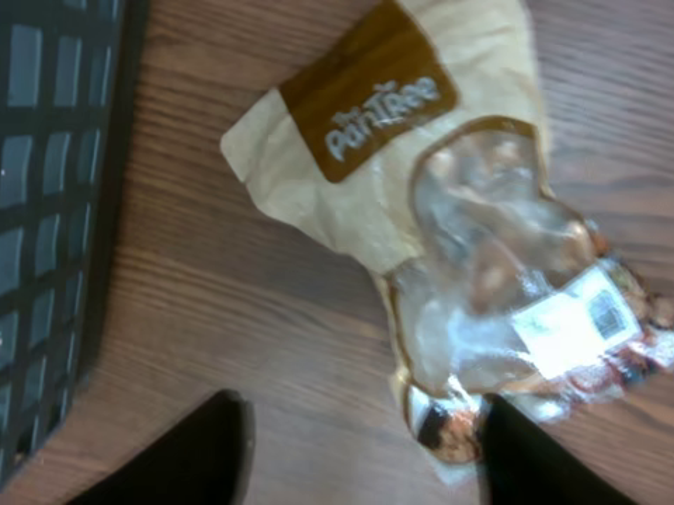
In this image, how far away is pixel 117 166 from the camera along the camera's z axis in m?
0.248

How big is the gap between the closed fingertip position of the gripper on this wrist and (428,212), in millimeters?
133

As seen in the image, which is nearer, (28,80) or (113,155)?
(28,80)

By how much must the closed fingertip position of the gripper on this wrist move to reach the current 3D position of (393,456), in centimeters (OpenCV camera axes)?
(3.3, 9.6, 19.3)

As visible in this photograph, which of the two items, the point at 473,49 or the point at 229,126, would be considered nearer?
the point at 473,49

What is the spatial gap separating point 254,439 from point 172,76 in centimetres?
22.6

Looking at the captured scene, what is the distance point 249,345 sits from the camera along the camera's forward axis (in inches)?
11.12

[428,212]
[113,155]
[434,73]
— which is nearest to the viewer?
[434,73]

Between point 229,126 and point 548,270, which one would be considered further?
point 229,126

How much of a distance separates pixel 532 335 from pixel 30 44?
232 mm

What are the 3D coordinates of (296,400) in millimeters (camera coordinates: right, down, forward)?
(-25, 93, 288)

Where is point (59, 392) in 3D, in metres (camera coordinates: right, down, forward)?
(-0.149, 0.075, 0.252)

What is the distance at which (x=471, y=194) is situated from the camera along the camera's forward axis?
0.210 metres

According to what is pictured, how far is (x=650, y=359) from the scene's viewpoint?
8.41 inches

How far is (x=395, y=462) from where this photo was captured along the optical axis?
289mm

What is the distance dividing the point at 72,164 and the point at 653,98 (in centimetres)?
26.7

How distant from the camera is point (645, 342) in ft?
0.692

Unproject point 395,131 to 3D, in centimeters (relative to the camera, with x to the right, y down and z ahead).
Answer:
(2.5, -5.1, 19.0)

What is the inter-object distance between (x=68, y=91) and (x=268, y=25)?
0.326 ft

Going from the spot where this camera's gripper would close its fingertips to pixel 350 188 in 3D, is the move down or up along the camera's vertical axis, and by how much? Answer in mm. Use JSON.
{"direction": "up", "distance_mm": 61}

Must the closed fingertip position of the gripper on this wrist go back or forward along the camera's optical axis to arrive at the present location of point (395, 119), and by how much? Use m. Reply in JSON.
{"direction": "forward", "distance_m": 0.094}

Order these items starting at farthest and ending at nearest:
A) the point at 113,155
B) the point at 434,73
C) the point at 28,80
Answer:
1. the point at 113,155
2. the point at 434,73
3. the point at 28,80

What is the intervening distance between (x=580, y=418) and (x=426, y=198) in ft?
0.550

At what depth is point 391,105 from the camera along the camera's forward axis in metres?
0.190

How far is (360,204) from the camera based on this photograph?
198mm

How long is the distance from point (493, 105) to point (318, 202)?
87mm

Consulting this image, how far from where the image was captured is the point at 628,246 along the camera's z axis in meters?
0.229
